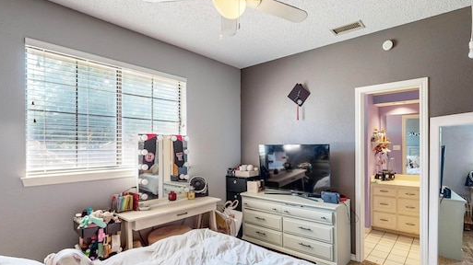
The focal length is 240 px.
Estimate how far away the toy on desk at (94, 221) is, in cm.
213.9
